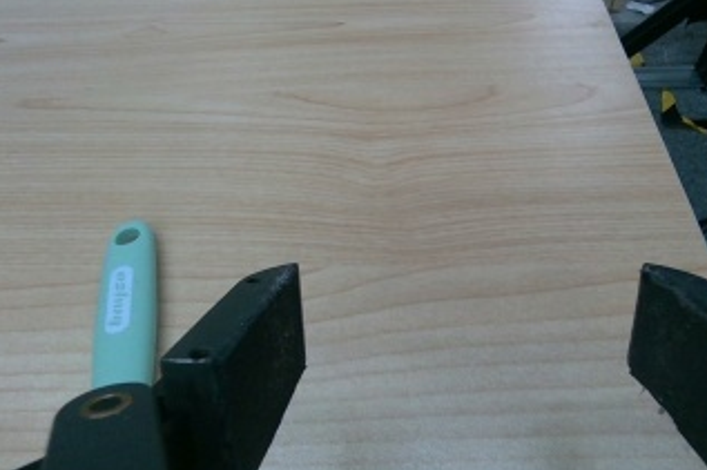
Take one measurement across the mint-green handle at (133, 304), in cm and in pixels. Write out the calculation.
Actual size ≈ 1.7 cm
Edges: (98, 303), (156, 305)
Apparent size = √((156 − 98)² + (305 − 303)²) = 58 px
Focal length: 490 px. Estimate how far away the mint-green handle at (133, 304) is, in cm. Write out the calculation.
Distance from the camera = focal length × actual size ÷ apparent size = 490 × 1.7 ÷ 58 = 14.4 cm
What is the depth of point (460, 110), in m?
0.203
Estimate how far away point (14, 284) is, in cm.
16.0
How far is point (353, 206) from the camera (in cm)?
17.5
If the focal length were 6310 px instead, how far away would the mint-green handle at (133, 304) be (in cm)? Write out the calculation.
Distance from the camera = focal length × actual size ÷ apparent size = 6310 × 1.7 ÷ 58 = 184.9 cm
